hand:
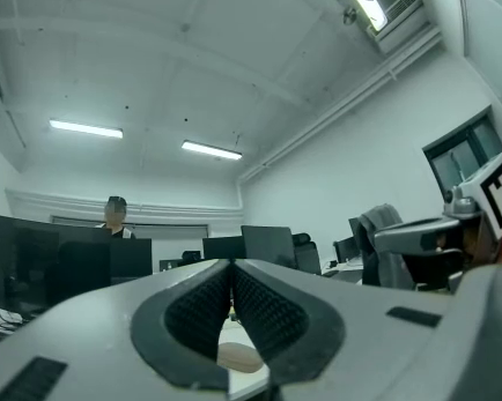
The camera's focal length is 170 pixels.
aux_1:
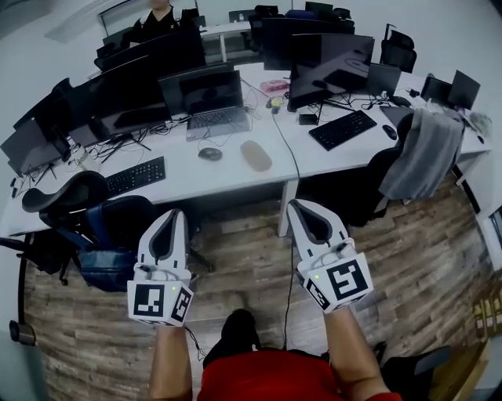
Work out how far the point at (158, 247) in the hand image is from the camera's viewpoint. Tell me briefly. About 3.55 meters from the camera.
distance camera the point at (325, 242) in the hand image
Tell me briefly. Depth: 2.96 meters.
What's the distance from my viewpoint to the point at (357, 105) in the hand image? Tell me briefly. Its depth is about 2.49 meters.
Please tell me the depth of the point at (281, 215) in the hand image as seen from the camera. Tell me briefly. Its depth is about 3.66 meters.
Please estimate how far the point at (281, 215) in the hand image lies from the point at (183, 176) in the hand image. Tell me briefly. ~2.39 meters
